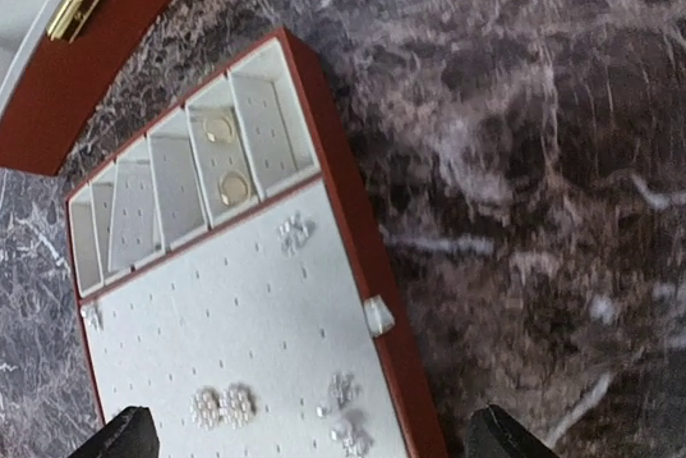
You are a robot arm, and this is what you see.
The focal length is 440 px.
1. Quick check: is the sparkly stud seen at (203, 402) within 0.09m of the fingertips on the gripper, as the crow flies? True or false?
true
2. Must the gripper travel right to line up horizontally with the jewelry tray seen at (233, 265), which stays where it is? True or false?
false
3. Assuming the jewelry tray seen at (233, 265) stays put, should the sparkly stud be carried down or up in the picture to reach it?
up
